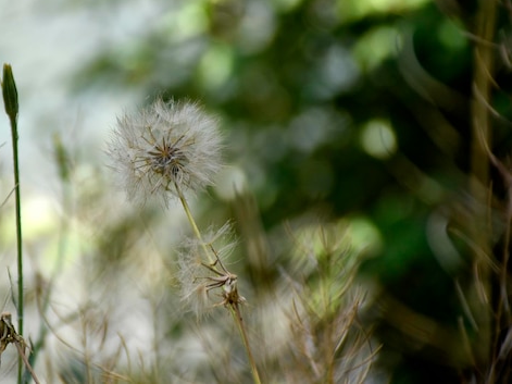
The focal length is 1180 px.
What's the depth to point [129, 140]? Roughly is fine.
Around 48cm
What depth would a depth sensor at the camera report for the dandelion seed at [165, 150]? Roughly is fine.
Around 47cm
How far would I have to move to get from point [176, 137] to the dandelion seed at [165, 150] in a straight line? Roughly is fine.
Around 1cm
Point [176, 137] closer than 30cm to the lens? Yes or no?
No
